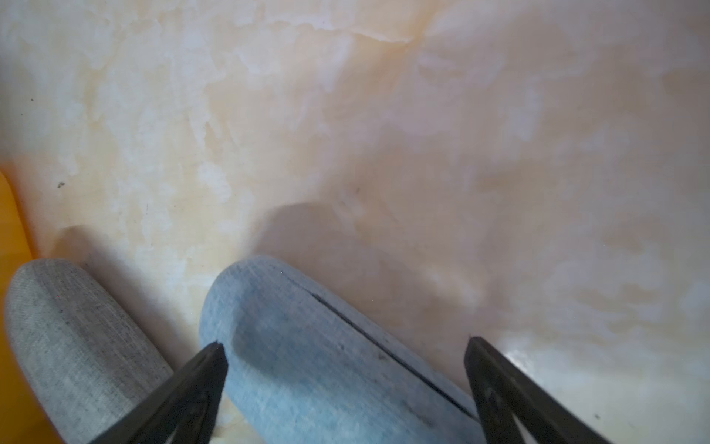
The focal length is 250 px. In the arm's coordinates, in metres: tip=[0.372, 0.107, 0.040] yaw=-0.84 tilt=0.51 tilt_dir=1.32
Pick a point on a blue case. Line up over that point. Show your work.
Blue case: at (307, 346)
Spot straight below the gripper: (350, 356)
Error right in the picture: about -0.017 m
Error up in the picture: about 0.002 m
Picture right, in the arm's axes = (cos(yaw), sin(yaw)) = (cos(-0.84), sin(-0.84)) = (0.667, -0.745)
Picture up, in the arm's axes = (-sin(yaw), cos(yaw)) = (0.745, 0.667)
Move = error right * picture right + error up * picture up = -0.017 * (0.667, -0.745) + 0.002 * (0.745, 0.667) = (-0.010, 0.014) m
New position = tip + move = (0.372, 0.107) + (-0.010, 0.014) = (0.362, 0.121) m
Distance to move = sqrt((-0.010)^2 + 0.014^2) = 0.017 m
Lined up before the move (within 0.02 m)? 0.017 < 0.02, so yes
